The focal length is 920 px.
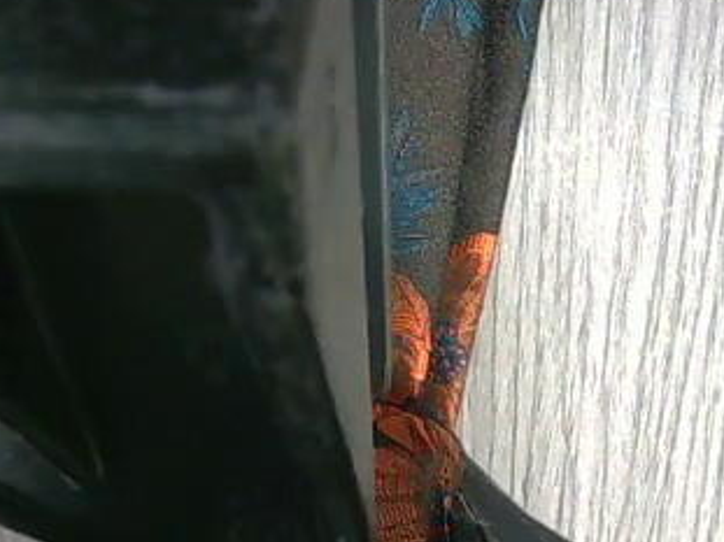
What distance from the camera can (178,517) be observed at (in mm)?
70

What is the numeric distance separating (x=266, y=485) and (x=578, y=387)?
9.3cm

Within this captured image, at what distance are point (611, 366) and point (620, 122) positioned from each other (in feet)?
0.126

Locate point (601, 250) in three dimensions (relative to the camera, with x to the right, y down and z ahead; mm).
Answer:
(37, -3, 144)

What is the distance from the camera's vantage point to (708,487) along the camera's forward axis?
15.1 centimetres

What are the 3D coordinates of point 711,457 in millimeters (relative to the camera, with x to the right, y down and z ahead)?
(58, 31, 150)

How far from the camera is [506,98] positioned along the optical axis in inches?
5.09

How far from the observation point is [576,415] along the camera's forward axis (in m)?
0.149

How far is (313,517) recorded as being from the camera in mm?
69

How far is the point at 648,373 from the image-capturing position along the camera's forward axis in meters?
0.148

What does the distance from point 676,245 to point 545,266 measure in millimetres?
20

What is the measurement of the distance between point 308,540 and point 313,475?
0.48 inches

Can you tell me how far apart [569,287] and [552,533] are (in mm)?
53

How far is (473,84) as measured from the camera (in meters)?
0.124

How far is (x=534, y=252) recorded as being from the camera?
144 millimetres

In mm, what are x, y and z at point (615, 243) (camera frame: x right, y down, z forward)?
(39, -4, 144)

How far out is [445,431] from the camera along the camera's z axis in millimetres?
118
